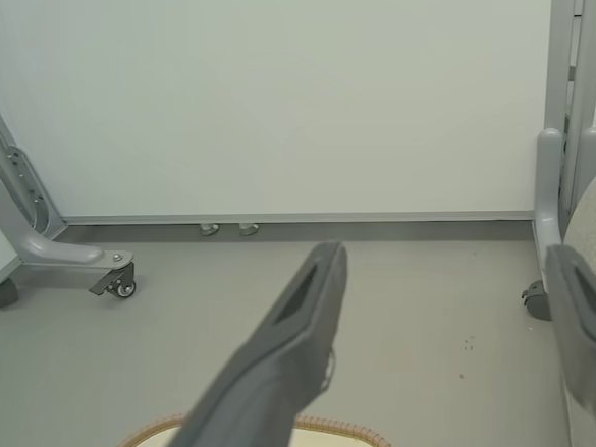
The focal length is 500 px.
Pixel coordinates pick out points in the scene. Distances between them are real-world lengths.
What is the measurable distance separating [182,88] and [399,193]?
39.9 cm

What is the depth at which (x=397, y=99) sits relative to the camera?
77.8 centimetres

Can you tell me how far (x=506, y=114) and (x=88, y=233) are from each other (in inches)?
35.57

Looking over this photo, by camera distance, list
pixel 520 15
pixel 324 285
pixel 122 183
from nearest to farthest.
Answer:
1. pixel 324 285
2. pixel 520 15
3. pixel 122 183

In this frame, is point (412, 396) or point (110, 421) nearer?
point (412, 396)

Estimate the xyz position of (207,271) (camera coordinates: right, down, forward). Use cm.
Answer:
(-16.4, 9.1, 101.2)

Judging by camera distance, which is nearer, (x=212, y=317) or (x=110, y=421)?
(x=110, y=421)

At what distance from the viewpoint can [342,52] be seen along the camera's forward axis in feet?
2.50

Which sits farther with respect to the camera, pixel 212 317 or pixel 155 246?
pixel 155 246

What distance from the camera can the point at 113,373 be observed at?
854 mm

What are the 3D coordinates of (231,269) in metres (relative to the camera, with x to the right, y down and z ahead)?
(-0.119, 0.087, 1.000)

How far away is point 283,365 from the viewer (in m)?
0.08

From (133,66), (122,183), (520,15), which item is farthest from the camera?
(122,183)

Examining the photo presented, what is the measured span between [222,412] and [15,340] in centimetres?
102.9

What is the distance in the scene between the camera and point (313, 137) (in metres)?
0.86

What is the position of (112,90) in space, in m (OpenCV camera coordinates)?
(-0.301, -0.223, 0.923)

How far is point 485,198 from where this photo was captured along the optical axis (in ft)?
2.71

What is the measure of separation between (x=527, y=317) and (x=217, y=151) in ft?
1.96

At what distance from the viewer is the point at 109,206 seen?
3.550 ft

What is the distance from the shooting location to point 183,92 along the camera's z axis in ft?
2.91

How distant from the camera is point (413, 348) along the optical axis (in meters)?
0.73

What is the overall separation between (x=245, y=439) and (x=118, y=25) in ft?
2.92

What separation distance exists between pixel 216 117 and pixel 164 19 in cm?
16.5
